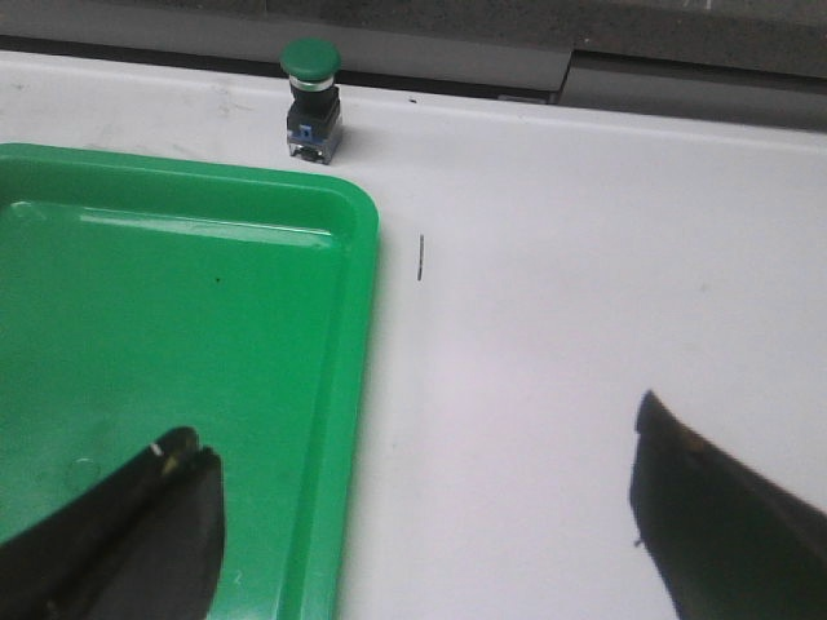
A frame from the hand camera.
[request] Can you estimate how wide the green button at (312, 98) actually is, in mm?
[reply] about 33 mm
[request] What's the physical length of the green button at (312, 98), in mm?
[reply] about 78 mm
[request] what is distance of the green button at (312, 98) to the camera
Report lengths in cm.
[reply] about 41.7 cm
